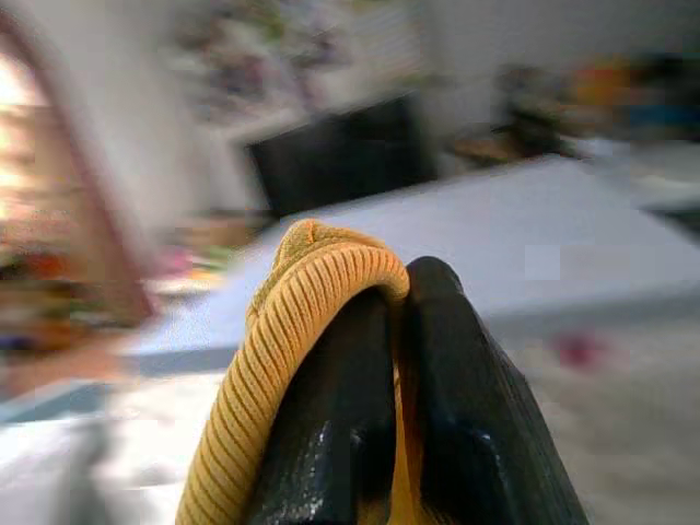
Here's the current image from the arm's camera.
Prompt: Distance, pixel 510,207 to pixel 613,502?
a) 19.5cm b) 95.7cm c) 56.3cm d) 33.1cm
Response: c)

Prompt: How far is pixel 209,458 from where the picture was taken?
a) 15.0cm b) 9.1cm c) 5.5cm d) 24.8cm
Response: c)

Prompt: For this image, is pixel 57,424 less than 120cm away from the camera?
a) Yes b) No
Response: a)

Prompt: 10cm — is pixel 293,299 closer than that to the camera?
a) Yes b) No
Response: a)

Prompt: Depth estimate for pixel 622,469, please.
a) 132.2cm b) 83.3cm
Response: b)

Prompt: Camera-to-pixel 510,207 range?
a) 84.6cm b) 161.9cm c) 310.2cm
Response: a)

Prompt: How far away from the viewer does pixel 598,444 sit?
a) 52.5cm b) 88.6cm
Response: b)

